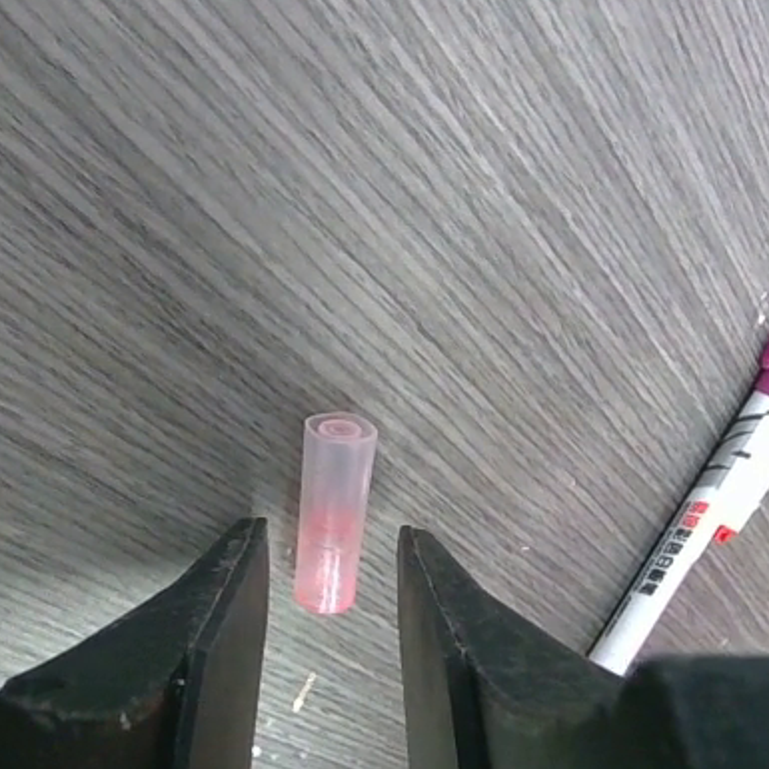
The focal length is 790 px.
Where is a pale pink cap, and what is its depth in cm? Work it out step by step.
Location: (336, 436)
Edge pixels: (328, 613), (342, 413)
Size in pixels = sqrt((342 - 328)^2 + (613 - 413)^2) = 200 px
True size ≈ 3.9 cm
Distance from the camera = focal length * true size / size in pixels = 790 * 3.9 / 200 = 15.4 cm
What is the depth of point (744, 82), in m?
0.158
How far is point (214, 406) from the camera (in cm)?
13.5
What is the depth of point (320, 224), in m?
0.130
